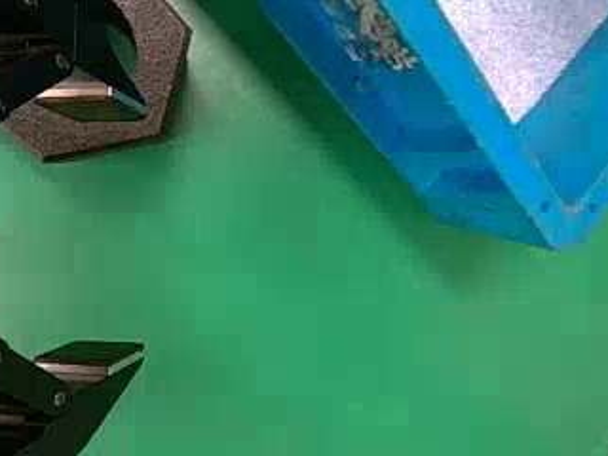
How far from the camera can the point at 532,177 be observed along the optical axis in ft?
0.612

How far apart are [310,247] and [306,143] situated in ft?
0.225

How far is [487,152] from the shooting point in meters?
0.178

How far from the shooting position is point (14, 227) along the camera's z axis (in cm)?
22.9

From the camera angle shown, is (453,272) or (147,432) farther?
(453,272)

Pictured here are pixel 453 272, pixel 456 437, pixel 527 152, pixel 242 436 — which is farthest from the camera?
pixel 456 437

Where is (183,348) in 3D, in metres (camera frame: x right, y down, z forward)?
(-0.076, 0.076, 0.262)

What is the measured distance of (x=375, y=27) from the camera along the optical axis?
19.7 centimetres

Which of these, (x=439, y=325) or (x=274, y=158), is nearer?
(x=274, y=158)

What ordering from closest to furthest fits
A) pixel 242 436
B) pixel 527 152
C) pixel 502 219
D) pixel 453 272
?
pixel 527 152 → pixel 502 219 → pixel 242 436 → pixel 453 272

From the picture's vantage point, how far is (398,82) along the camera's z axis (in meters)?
0.220

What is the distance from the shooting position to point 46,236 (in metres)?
0.233

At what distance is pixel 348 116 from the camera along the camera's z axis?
26.9 centimetres

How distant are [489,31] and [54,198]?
28.5 cm

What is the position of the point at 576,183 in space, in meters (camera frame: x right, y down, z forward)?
(0.145, -0.024, 0.210)

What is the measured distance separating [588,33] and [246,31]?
9.73 inches

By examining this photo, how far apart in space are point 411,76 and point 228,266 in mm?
155

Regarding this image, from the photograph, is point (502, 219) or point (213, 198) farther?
point (213, 198)

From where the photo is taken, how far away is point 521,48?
0.272 meters

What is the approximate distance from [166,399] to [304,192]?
158 mm

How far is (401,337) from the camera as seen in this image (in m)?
0.306

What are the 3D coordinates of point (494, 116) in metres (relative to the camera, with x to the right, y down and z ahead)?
(0.083, -0.048, 0.174)

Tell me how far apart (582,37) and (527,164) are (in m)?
0.179
